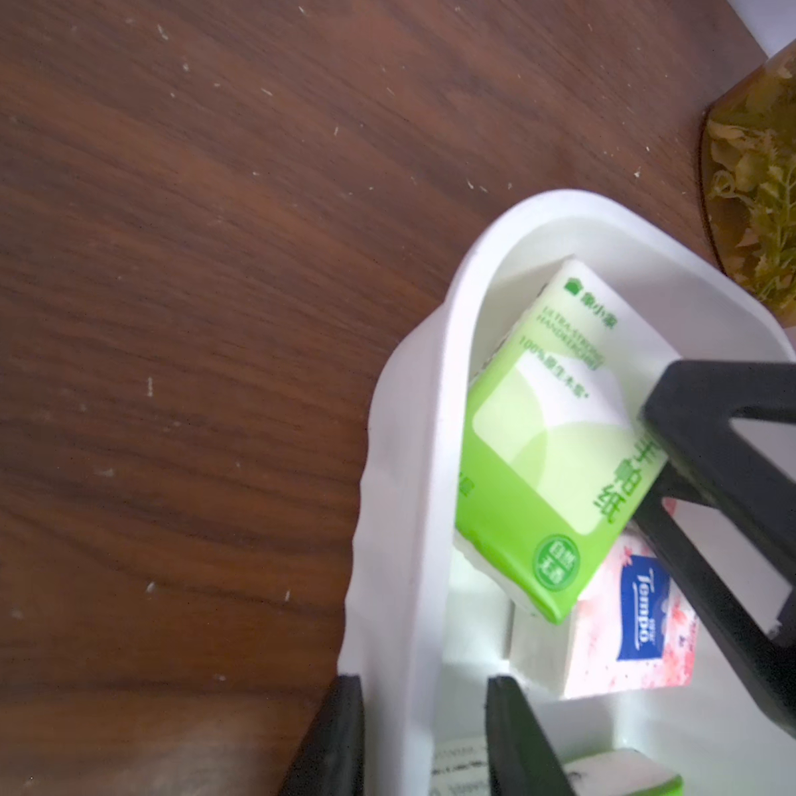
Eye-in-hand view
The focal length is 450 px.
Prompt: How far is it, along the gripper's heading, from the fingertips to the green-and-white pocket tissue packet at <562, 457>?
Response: 0.03 m.

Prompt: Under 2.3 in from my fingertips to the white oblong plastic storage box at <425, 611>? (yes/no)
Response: Yes.

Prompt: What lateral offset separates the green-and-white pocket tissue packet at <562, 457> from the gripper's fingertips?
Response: Right: 0.03 m.

